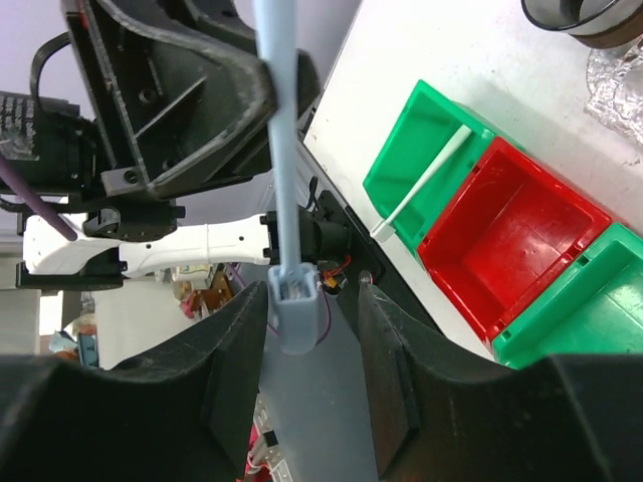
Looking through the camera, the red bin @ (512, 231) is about 16.4 in away.
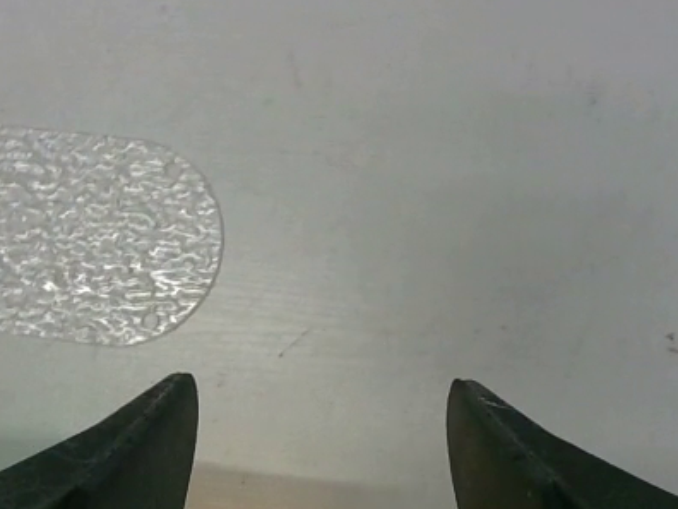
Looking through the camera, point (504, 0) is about 15.5 in away.
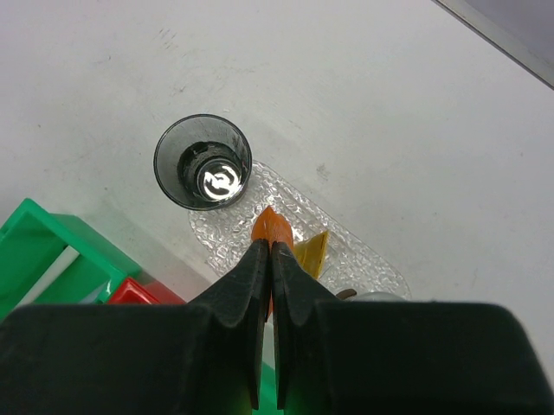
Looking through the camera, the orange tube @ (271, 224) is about 6.4 in away.
